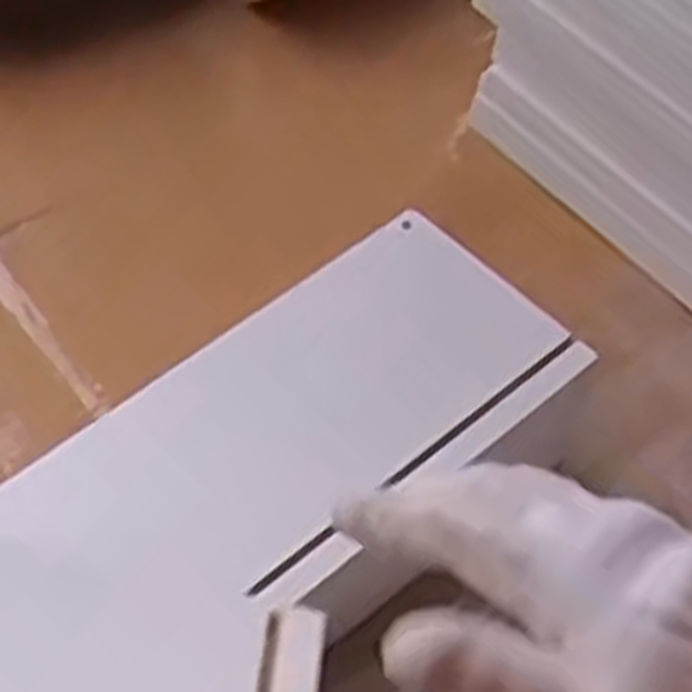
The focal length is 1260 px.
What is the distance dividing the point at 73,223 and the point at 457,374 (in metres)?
0.28

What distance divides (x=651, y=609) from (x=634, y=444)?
354 millimetres

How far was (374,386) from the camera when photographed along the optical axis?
564 millimetres

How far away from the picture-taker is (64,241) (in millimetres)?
739

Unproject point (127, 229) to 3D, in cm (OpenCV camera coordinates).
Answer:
(-12.8, -6.8, 74.2)

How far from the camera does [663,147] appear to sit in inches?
26.57

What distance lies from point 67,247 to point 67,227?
1.2 cm

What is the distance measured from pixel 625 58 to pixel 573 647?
393mm

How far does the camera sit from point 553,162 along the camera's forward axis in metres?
0.75

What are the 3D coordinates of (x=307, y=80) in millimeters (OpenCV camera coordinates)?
(-26, -175, 845)

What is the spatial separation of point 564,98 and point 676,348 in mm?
154

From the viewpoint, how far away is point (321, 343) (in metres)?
0.56

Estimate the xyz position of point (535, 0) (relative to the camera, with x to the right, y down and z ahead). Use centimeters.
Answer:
(10.2, -18.5, 69.2)

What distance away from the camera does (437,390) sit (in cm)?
56.7

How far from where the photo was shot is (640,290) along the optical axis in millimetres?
728

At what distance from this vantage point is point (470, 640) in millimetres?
361

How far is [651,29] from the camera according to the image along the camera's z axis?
2.101ft
